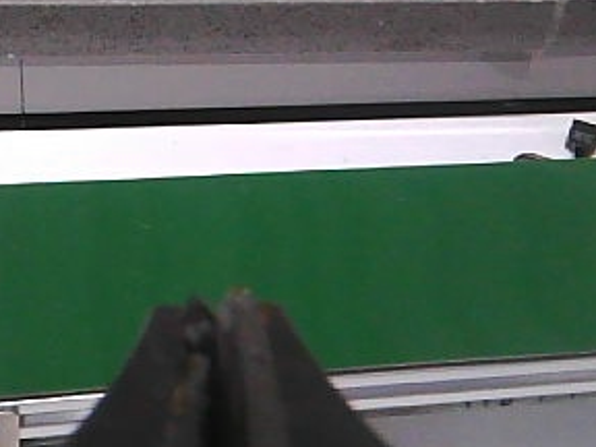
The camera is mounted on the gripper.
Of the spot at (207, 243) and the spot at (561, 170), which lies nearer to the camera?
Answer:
the spot at (207, 243)
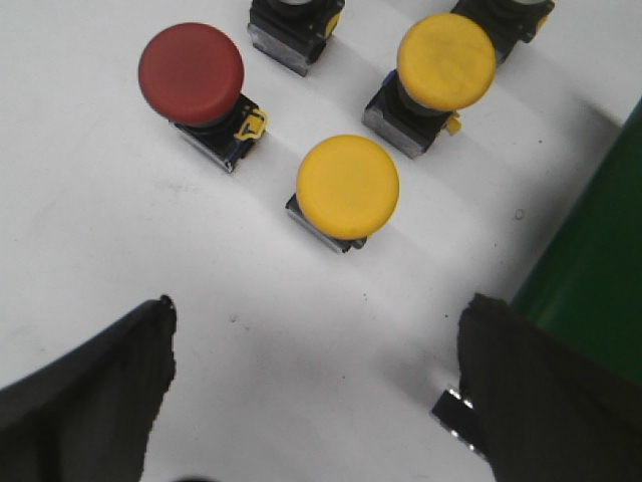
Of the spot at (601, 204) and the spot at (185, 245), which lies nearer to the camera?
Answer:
the spot at (601, 204)
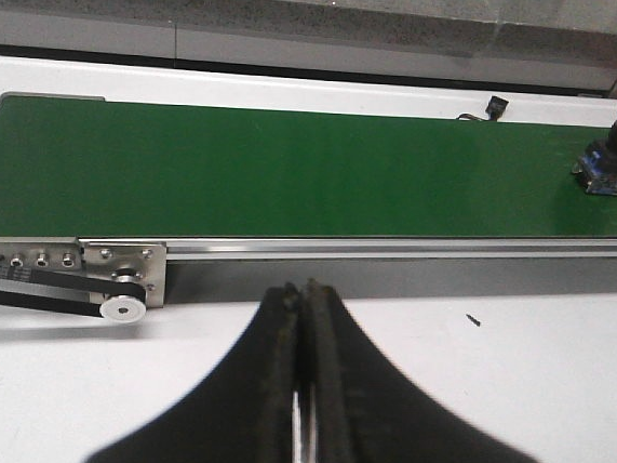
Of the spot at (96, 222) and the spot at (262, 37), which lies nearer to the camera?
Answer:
the spot at (96, 222)
